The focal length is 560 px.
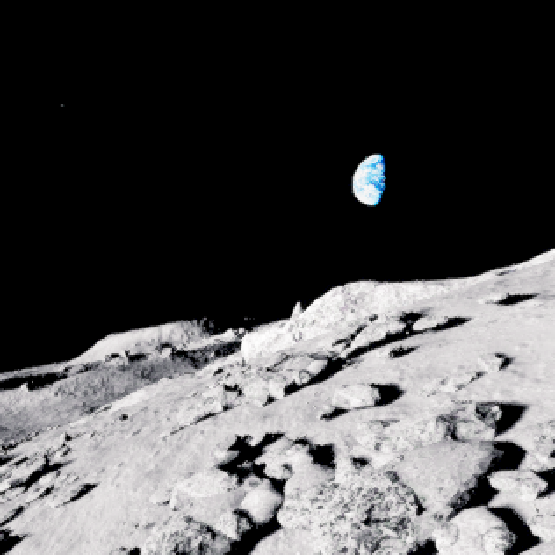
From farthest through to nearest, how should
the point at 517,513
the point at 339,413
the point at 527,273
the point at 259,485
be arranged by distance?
the point at 527,273, the point at 339,413, the point at 259,485, the point at 517,513

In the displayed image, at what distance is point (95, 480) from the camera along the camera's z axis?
1462 centimetres

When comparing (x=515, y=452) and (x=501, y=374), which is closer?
(x=515, y=452)

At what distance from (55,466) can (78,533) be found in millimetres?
8868

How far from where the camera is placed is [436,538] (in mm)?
6813

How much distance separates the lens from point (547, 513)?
6.81 m

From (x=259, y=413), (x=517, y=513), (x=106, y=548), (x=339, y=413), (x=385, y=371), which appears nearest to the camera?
(x=517, y=513)

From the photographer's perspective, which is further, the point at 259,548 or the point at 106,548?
the point at 106,548

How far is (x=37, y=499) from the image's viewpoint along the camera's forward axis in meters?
15.5

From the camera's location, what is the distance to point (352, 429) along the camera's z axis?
35.6 ft

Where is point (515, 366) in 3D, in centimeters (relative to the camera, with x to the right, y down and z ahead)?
(415, 167, 1040)

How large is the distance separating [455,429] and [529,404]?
1313mm

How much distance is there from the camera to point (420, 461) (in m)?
8.04

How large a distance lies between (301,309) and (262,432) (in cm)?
1968

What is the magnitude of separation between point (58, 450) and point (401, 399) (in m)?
17.7

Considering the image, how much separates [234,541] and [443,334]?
7.72 meters

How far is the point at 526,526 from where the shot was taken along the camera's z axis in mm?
6756

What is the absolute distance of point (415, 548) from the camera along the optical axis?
6.77 m

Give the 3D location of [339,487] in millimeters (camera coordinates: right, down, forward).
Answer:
(913, 3238, 8394)

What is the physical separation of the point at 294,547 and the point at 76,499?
801 cm

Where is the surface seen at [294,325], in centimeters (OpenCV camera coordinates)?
(64, 243, 2623)

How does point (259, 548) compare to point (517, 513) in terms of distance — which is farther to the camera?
point (259, 548)

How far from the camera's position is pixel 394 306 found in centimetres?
2301
